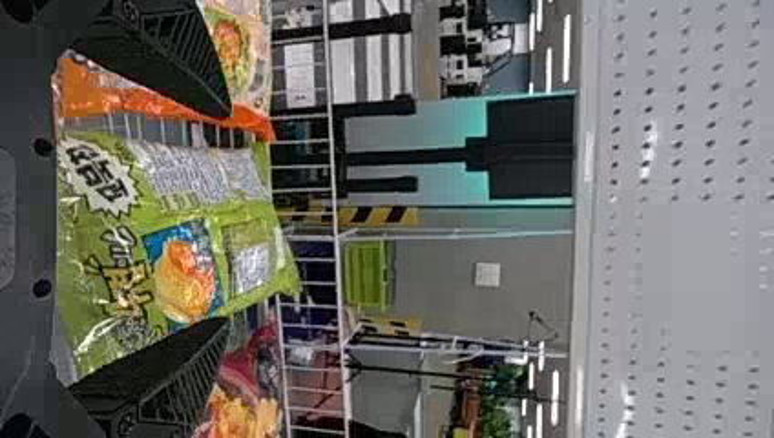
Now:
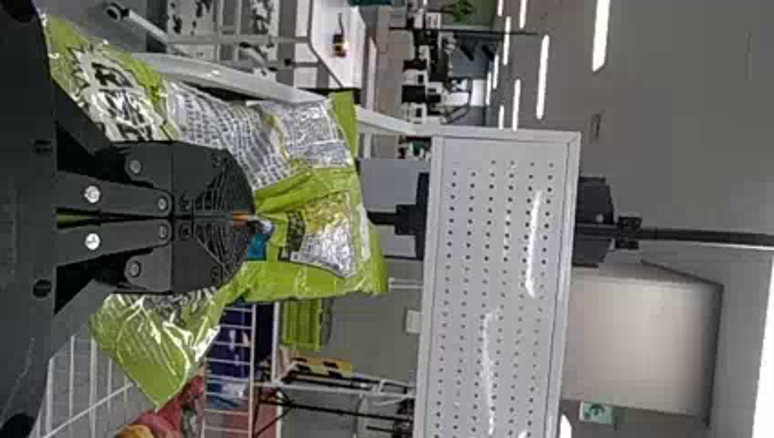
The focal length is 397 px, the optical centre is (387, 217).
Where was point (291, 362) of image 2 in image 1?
[356, 323]
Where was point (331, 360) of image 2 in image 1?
[398, 320]
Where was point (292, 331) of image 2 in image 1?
[356, 290]
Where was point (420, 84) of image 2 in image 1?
[459, 34]
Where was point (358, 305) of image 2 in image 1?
[422, 261]
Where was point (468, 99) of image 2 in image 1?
[510, 46]
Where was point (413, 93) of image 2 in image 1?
[451, 44]
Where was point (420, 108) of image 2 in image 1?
[461, 60]
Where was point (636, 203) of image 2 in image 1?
hidden
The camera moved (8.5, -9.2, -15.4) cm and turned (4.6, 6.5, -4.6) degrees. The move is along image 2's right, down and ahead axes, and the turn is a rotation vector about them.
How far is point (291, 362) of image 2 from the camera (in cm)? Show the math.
In image 1: (356, 323)
Lens distortion: small
With the camera's turn undone = (356, 323) rotated by (-4.6, -6.5, 4.6) degrees = (299, 355)
Parallax in x = 299 − 291 = 8 px, too small to triangulate
Depth ≈ 218.7 cm
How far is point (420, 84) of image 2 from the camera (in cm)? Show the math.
In image 1: (459, 34)
Lens distortion: small
With the camera's turn undone = (459, 34) rotated by (-4.6, -6.5, 4.6) degrees = (424, 78)
Parallax in y = 78 − 84 = -6 px, too small to triangulate
Depth ≈ 903.5 cm
